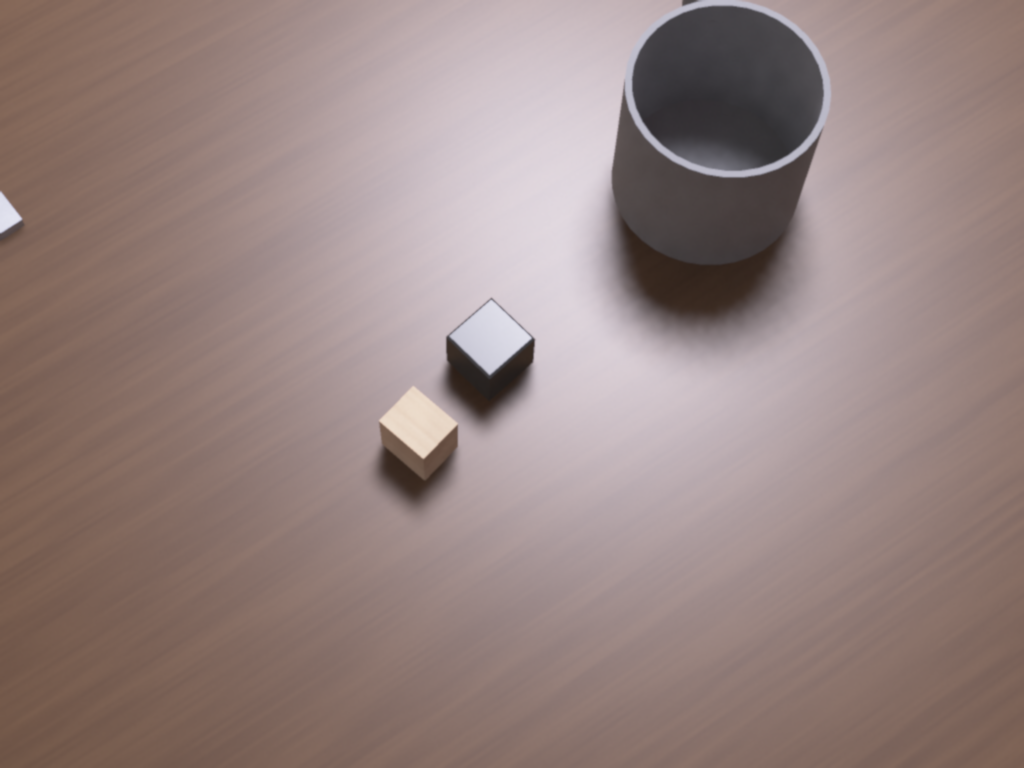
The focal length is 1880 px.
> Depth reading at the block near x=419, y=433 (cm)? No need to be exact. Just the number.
80
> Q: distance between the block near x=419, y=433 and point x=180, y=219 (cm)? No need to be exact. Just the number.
16
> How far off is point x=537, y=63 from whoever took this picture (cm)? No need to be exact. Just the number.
90
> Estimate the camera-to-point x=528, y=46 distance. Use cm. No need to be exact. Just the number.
91
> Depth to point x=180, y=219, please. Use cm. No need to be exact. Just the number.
87
